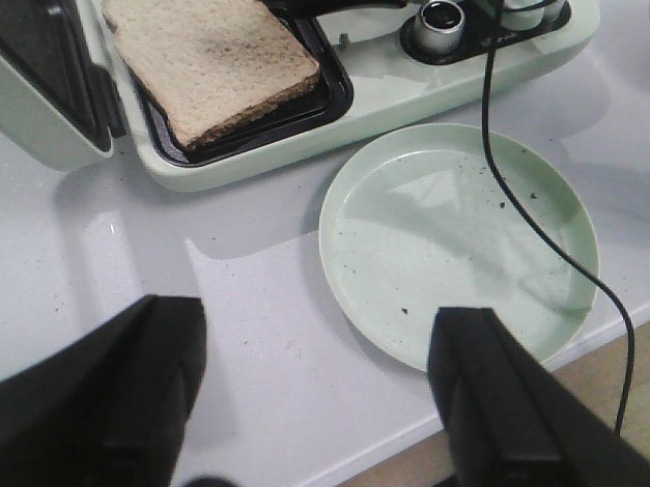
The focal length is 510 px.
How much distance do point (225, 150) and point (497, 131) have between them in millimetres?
220

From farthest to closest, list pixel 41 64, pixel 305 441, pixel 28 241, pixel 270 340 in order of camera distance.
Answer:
pixel 28 241 → pixel 270 340 → pixel 305 441 → pixel 41 64

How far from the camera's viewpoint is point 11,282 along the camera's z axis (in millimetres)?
350

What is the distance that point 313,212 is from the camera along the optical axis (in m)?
0.377

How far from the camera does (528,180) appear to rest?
38.6 cm

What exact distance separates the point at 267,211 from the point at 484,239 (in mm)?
158

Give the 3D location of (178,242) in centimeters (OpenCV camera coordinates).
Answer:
(-10.4, 0.0, 36.5)

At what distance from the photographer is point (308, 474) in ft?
1.011

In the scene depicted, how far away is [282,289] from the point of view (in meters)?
0.353

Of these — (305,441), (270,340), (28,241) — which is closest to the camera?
(305,441)

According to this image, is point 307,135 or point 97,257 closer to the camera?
point 307,135

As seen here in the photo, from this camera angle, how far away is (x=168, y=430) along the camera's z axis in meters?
0.089

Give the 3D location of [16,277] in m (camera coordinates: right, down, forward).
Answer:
(-0.210, 0.023, 0.351)

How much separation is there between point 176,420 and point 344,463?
0.240 m

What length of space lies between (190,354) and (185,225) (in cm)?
28.1

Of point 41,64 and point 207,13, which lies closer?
point 41,64

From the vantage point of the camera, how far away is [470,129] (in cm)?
38.6

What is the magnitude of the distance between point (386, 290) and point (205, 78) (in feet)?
0.615

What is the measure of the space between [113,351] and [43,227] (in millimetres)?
323

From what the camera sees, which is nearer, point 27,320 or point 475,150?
point 27,320

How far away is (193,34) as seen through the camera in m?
0.352

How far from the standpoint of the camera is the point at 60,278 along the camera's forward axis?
0.352m

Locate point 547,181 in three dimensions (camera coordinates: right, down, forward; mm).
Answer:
(164, -46, 378)
